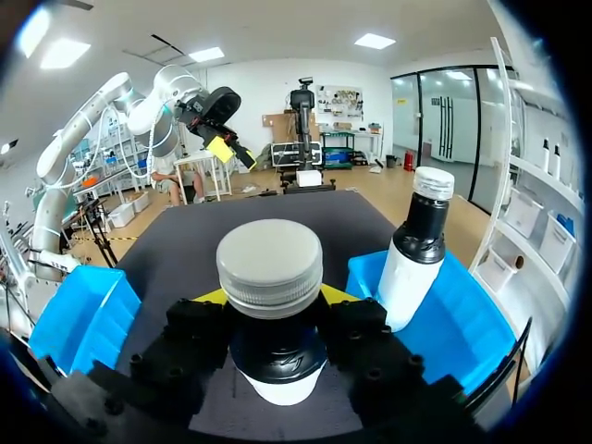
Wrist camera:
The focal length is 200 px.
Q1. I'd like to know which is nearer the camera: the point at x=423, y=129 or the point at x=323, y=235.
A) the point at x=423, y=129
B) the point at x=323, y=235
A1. B) the point at x=323, y=235

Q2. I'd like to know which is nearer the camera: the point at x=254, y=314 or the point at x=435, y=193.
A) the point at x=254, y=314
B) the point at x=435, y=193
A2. A) the point at x=254, y=314

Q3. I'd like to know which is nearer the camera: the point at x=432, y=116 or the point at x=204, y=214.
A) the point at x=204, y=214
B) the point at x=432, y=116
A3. A) the point at x=204, y=214

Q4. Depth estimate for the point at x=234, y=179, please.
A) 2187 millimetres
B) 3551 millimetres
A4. B) 3551 millimetres

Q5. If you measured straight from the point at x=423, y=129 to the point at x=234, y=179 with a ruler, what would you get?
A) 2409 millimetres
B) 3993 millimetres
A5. B) 3993 millimetres

